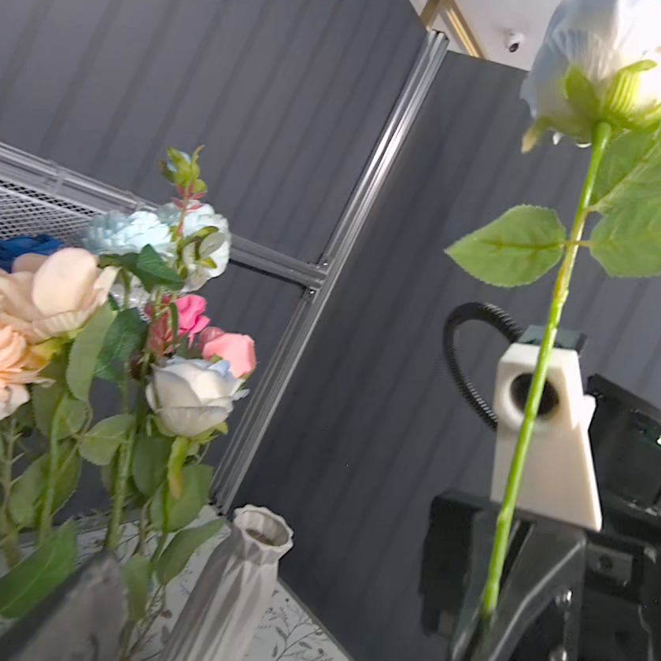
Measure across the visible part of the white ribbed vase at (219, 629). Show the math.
Actual span ~ 8.0 cm
Opposite edges: (181, 613), (251, 643)
Apparent span = sqrt((251 - 181)**2 + (643 - 613)**2) = 76 px
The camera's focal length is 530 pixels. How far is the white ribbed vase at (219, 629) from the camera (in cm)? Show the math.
Distance from the camera = focal length * actual span / apparent span = 530 * 8.0 / 76 = 55.8 cm
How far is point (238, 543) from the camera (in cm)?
55.4
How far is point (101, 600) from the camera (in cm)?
8.6
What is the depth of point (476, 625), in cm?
18.2
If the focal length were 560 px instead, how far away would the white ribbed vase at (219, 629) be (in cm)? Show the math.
Distance from the camera = focal length * actual span / apparent span = 560 * 8.0 / 76 = 58.9 cm
